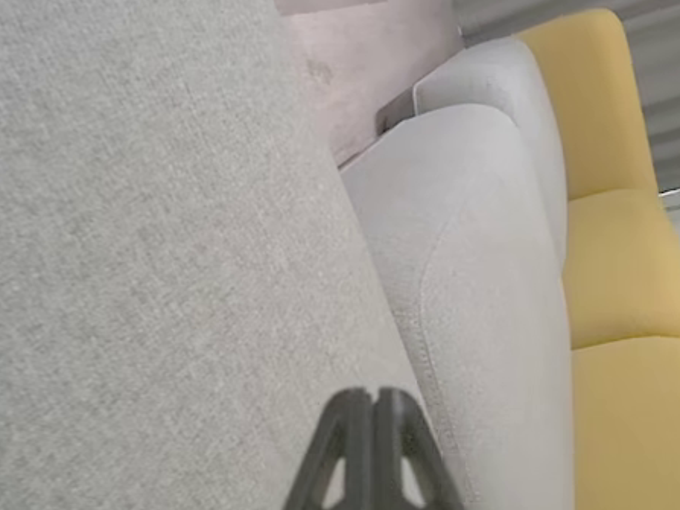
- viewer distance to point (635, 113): 107.7 inches
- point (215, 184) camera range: 9.6 inches
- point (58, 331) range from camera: 6.4 inches
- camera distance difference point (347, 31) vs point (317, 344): 60.6 inches
